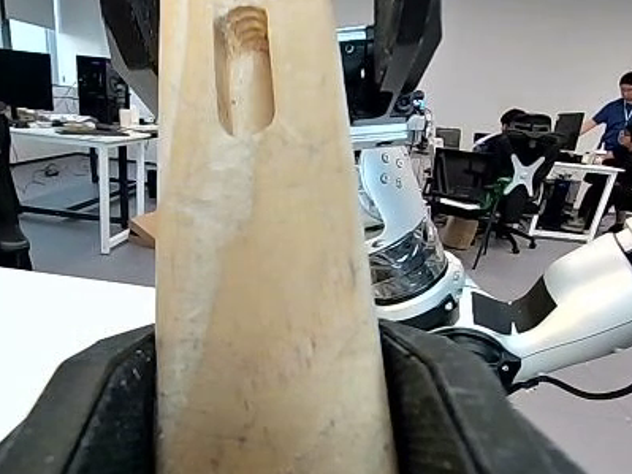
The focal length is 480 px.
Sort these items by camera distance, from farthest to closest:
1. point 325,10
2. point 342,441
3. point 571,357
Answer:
point 571,357
point 325,10
point 342,441

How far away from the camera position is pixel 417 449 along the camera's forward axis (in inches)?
2.61

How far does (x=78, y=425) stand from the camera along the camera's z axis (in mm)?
54

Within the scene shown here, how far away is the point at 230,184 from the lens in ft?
0.28

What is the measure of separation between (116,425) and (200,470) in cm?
1.5

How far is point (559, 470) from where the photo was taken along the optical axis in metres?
0.05

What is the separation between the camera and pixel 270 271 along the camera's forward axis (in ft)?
0.26

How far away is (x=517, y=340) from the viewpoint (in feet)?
1.19

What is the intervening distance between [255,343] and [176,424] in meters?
0.02

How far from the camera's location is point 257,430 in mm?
69

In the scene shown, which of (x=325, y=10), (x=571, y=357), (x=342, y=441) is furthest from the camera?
(x=571, y=357)

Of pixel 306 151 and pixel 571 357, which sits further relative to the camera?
pixel 571 357

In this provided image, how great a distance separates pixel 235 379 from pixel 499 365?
32.5 cm

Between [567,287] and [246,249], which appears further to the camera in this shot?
[567,287]

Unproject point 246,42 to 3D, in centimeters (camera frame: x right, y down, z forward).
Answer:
(-1.4, -3.8, 10.0)

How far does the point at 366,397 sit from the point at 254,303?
0.075ft

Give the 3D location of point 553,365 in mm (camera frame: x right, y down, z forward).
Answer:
(171, 94, 362)

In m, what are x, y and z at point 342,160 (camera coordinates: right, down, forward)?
(0.004, -0.013, 0.088)

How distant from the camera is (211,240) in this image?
3.18 inches

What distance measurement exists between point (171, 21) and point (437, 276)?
0.29m

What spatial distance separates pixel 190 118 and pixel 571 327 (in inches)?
13.69

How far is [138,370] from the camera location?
6.9cm

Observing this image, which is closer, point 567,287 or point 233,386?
point 233,386
